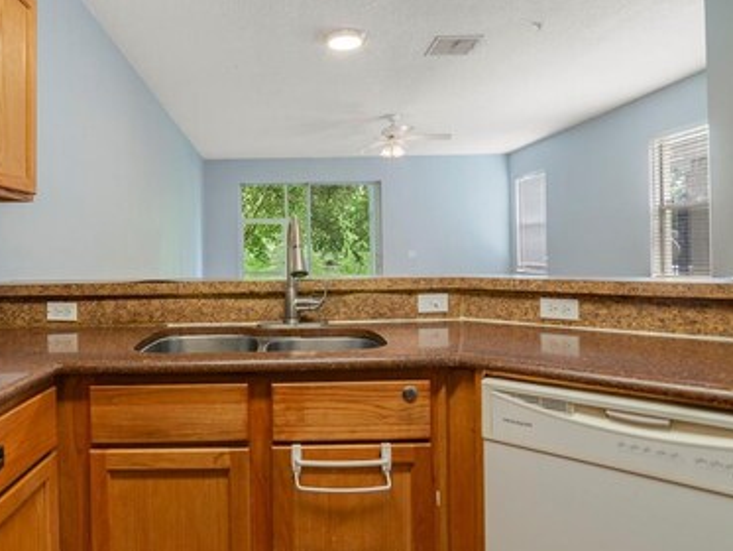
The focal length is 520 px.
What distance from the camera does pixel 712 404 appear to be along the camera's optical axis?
1.06 meters

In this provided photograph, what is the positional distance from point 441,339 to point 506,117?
460cm

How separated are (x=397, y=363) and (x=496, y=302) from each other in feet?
2.46

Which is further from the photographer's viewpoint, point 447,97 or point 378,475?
point 447,97

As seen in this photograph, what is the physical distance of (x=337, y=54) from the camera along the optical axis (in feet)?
11.4

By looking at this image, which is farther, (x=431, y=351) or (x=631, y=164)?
(x=631, y=164)

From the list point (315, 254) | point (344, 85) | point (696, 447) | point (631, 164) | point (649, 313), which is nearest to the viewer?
point (696, 447)

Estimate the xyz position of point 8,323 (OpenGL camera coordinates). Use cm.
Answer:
(-128, -17, -166)

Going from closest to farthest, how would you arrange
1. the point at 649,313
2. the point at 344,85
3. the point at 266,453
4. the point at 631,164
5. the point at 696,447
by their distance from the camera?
the point at 696,447 → the point at 266,453 → the point at 649,313 → the point at 344,85 → the point at 631,164

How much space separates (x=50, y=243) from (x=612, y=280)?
2.22m

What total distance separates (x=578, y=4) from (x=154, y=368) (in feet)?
9.94

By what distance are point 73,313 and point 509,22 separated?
114 inches

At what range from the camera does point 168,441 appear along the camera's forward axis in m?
1.23

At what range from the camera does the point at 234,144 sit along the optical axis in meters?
6.26

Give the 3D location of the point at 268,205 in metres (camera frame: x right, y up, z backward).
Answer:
(-1.52, 1.05, -7.57)

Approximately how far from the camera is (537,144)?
23.2ft

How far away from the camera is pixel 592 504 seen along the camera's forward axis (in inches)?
45.9

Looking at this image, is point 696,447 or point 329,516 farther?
point 329,516

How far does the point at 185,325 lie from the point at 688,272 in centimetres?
430

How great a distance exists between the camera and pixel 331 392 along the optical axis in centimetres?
130

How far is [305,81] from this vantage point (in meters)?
4.00

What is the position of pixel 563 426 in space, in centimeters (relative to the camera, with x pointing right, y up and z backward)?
(40, -32, -119)

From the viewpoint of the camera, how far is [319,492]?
130cm
